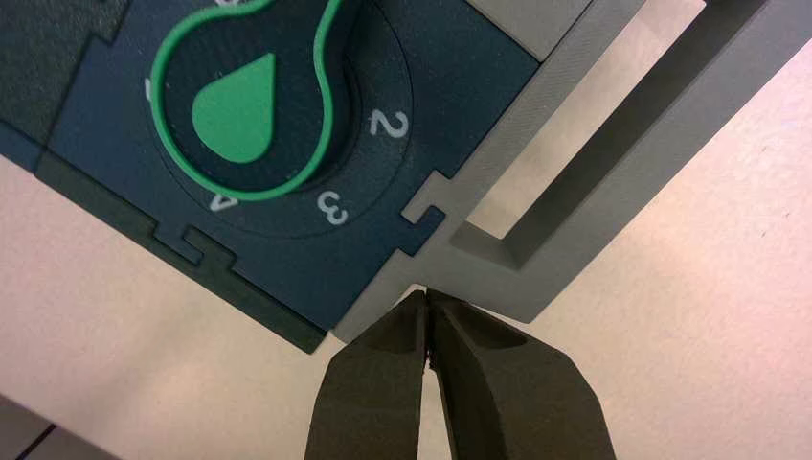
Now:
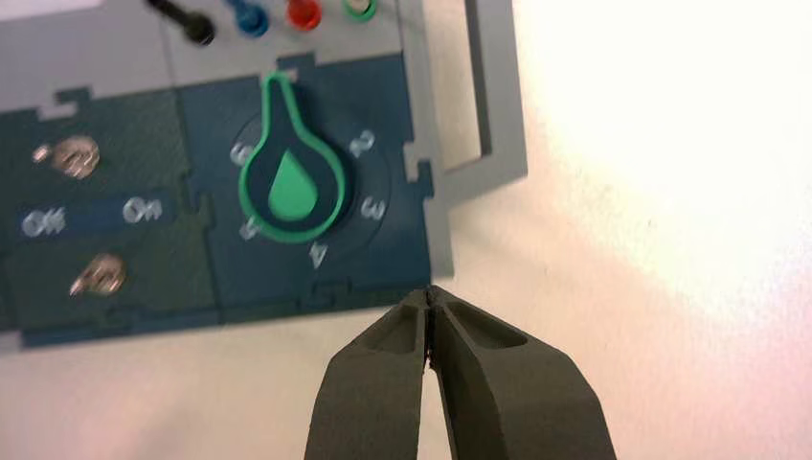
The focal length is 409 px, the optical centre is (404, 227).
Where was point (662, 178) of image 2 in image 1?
out of view
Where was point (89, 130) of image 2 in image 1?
out of view
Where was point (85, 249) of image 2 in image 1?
out of view
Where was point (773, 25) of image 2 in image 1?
out of view
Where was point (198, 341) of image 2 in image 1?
hidden
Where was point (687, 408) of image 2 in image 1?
out of view
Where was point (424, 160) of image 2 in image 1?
moved
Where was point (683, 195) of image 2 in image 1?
out of view
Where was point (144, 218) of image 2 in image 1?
out of view
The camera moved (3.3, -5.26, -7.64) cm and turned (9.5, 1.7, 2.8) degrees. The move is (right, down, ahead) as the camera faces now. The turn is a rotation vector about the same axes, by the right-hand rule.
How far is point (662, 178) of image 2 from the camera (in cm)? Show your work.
Same point in image 1: out of view, so can't triangulate
Depth ≈ 26.6 cm
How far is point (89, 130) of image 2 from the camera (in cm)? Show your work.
Same point in image 1: out of view, so can't triangulate
Depth ≈ 18.1 cm
